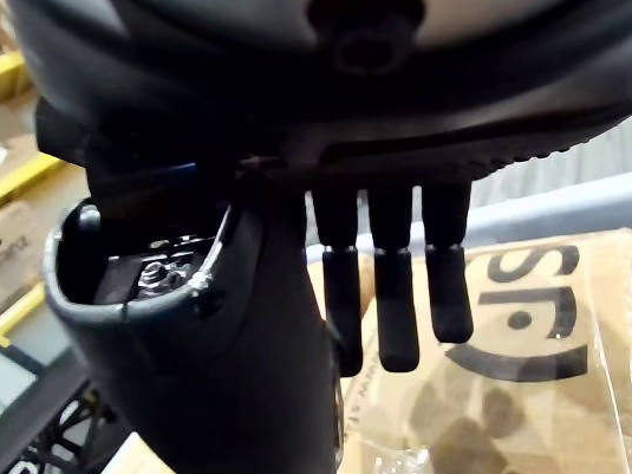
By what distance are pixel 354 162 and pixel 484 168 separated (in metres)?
0.03

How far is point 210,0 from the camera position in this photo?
0.04 meters

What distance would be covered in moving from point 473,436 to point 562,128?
11.6 cm

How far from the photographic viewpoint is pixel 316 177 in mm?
64

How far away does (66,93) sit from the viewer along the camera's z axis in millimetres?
55

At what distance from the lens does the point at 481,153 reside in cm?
6.4

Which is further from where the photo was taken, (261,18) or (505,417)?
(505,417)

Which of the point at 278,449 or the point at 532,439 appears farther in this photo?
the point at 532,439

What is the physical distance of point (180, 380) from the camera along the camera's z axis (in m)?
0.05

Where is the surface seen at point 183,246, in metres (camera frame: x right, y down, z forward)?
(-0.020, 0.001, 0.054)

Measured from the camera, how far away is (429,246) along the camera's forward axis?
0.390ft

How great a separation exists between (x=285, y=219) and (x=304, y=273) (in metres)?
0.01

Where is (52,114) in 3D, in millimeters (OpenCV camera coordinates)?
(-47, -22, 66)

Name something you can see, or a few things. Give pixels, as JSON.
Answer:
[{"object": "cardboard box", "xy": [532, 342]}]

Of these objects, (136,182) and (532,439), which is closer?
(136,182)

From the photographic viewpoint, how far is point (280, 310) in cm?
6.0

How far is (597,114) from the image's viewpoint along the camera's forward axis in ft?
0.19

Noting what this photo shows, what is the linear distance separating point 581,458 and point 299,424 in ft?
0.33
